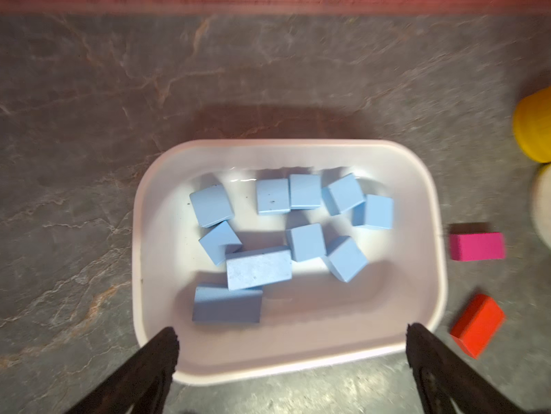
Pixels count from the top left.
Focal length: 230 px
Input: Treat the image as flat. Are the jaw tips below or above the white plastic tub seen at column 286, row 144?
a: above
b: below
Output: b
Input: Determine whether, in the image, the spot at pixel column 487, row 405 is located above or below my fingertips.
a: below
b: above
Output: a
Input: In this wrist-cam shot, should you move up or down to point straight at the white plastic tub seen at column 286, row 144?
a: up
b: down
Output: a
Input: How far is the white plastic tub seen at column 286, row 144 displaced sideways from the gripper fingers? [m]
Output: 0.005 m to the left
